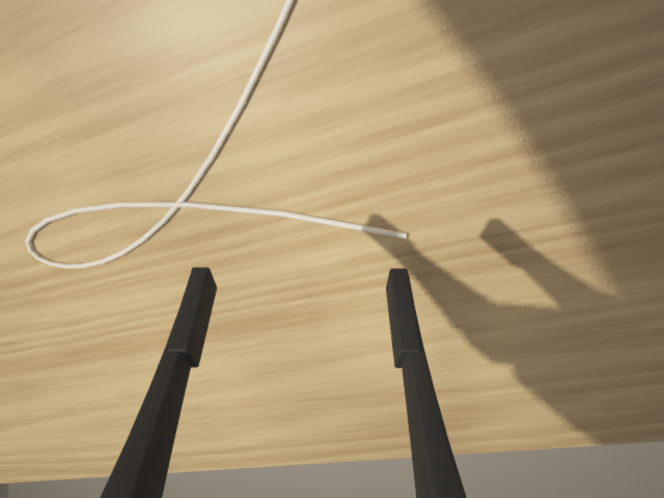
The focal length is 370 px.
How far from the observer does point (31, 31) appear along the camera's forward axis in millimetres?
206

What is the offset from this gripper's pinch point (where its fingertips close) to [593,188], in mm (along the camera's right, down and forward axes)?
(153, -44, 61)

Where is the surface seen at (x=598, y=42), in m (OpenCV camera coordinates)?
(0.122, -0.095, 0.171)

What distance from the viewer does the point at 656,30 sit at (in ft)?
0.545

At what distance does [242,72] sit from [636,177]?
0.708 feet

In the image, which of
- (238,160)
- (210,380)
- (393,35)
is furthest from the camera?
(210,380)

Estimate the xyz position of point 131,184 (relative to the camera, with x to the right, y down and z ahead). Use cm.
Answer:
(-13.0, -4.2, 24.2)

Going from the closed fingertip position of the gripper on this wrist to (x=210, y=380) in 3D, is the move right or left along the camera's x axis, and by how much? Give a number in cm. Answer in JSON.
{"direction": "left", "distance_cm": 9.3}

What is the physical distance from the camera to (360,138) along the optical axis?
0.207 m

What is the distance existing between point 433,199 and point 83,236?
9.57 inches

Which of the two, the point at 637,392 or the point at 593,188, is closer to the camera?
the point at 593,188

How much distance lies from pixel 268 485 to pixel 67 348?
157.5 cm

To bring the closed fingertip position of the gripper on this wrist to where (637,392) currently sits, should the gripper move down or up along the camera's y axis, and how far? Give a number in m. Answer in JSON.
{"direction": "down", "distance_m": 0.090}

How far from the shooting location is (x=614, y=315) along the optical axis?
0.235 metres

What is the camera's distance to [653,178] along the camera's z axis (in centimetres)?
19.5

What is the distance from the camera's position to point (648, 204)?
201 millimetres

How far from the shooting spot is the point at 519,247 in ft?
0.732

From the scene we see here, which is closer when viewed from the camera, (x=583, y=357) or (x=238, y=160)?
(x=238, y=160)

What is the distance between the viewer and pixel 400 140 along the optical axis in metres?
0.204

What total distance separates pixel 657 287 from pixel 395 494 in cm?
159.8

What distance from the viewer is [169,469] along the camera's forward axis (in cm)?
39.7

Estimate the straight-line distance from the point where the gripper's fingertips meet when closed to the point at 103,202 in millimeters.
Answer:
186

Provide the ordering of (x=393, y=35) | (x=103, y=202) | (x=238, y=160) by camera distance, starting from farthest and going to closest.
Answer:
(x=103, y=202), (x=238, y=160), (x=393, y=35)

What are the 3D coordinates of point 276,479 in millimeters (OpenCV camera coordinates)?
(-234, 974, 1573)

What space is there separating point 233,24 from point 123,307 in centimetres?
22.4

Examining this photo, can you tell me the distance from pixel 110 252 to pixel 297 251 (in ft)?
0.459
